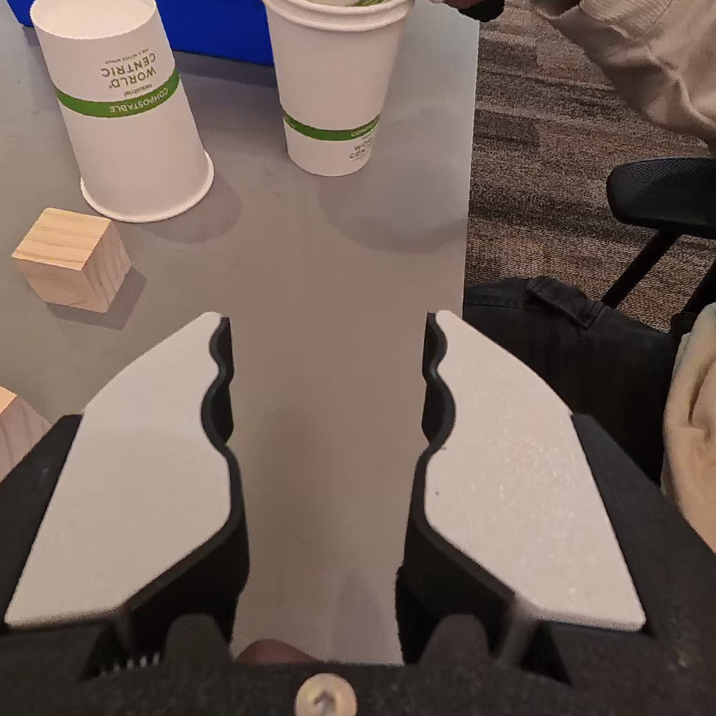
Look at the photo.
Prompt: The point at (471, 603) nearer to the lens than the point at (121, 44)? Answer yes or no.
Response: Yes

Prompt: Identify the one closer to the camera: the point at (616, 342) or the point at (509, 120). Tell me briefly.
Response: Going with the point at (616, 342).

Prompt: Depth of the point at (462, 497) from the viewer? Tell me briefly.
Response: Looks like 3.0 inches.

